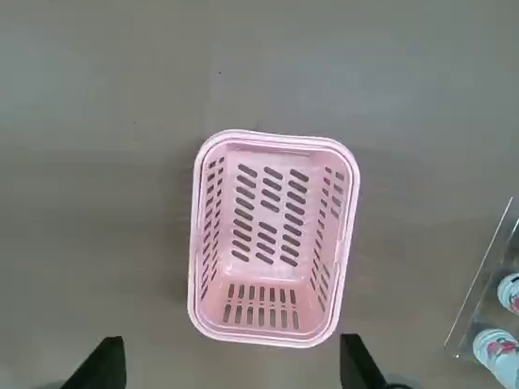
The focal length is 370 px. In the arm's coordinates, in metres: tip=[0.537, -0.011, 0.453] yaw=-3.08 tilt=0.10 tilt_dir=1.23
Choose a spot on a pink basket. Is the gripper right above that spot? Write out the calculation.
Pink basket: pixel (275, 197)
Going straight down, the gripper lands at: (262, 185)
Gap right in the picture ≈ 0.020 m
Gap up in the picture ≈ -0.020 m
Picture right, in the arm's axes = (cos(yaw), sin(yaw)) = (cos(-3.08), sin(-3.08)) = (-0.998, -0.062)
Picture up, in the arm's axes = (-sin(yaw), cos(yaw)) = (0.062, -0.998)
Move = gap right × picture right + gap up × picture up = 0.020 × (-0.998, -0.062) + (-0.020) × (0.062, -0.998) = (-0.021, 0.019) m
Goal = tip + move = (0.537, -0.011) + (-0.021, 0.019) = (0.516, 0.008) m
Distance to move = √((-0.021)² + 0.019²) = 0.028 m
Lined up (within 0.02 m)? 0.028 ≥ 0.02, so no
